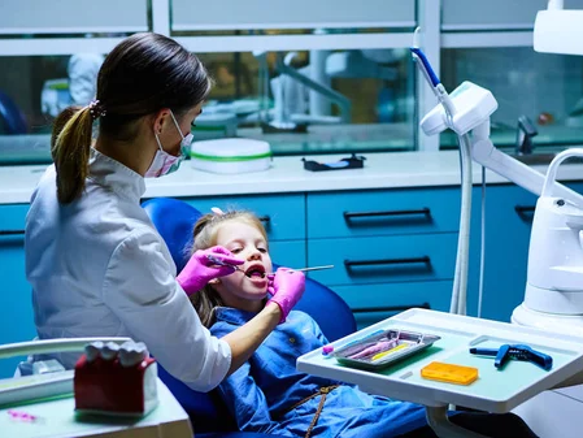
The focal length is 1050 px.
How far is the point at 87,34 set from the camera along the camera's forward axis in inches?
148

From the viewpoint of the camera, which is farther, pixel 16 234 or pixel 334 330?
pixel 16 234

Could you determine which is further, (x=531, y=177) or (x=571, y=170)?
(x=571, y=170)

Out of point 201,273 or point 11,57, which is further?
point 11,57

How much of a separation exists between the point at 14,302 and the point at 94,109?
1.51 meters

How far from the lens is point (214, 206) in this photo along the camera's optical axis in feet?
10.9

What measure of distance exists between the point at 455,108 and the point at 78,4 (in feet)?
5.87

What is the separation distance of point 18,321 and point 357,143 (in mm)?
1468

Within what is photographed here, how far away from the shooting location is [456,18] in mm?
3957

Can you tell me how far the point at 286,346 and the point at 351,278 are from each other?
3.42 feet

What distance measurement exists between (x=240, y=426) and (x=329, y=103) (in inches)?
78.9

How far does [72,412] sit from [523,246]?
2.37 meters

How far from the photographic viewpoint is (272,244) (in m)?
3.37

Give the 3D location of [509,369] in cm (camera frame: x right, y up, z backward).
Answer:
(38, -26, -183)

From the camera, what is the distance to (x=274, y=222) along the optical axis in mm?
3368

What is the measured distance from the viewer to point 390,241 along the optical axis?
136 inches

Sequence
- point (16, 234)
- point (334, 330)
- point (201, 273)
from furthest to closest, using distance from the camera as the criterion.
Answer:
point (16, 234) > point (334, 330) > point (201, 273)

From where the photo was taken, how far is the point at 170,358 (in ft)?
6.17

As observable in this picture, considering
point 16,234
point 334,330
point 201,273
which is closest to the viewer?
point 201,273

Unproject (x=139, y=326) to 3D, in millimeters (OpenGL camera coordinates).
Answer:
(-268, -190, -1851)

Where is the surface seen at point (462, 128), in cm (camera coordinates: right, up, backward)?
(41, 22, -247)

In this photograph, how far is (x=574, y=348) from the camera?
1.91 m

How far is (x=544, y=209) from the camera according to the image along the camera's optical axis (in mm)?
2422
